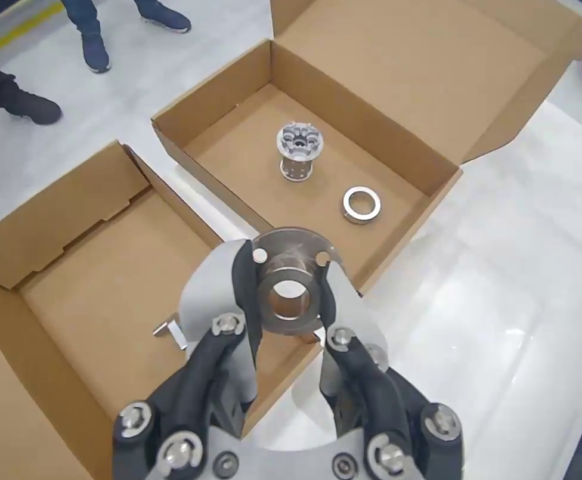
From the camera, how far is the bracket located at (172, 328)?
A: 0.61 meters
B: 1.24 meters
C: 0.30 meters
C
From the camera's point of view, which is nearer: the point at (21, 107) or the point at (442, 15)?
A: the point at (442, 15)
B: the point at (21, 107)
A
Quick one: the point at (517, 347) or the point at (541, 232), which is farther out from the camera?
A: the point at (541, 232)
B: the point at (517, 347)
A
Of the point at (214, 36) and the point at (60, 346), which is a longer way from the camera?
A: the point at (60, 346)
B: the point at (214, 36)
B
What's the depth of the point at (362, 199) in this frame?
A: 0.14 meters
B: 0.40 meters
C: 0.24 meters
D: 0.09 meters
B
